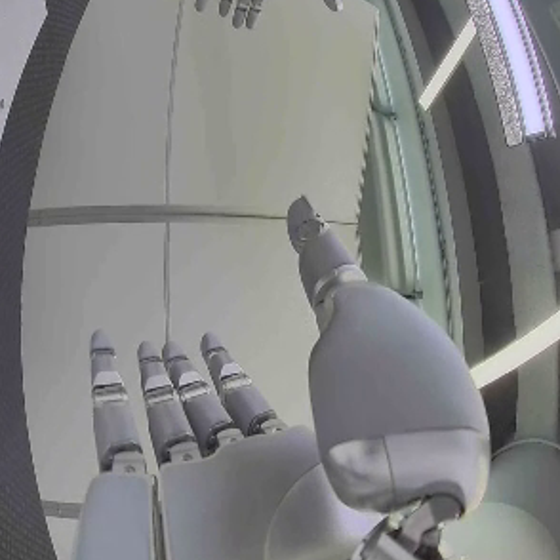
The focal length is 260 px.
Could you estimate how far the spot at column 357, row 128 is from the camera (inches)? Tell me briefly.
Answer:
Looking through the camera, the spot at column 357, row 128 is about 40.5 in away.
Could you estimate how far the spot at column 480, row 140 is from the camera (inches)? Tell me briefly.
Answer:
Looking through the camera, the spot at column 480, row 140 is about 63.5 in away.
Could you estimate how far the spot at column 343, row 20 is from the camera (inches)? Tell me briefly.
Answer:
Looking through the camera, the spot at column 343, row 20 is about 38.5 in away.
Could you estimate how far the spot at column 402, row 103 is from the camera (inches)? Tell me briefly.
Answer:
Looking through the camera, the spot at column 402, row 103 is about 78.0 in away.
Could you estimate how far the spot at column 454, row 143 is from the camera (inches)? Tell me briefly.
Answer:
Looking through the camera, the spot at column 454, row 143 is about 70.7 in away.
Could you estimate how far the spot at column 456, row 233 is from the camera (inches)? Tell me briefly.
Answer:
Looking through the camera, the spot at column 456, row 233 is about 68.2 in away.
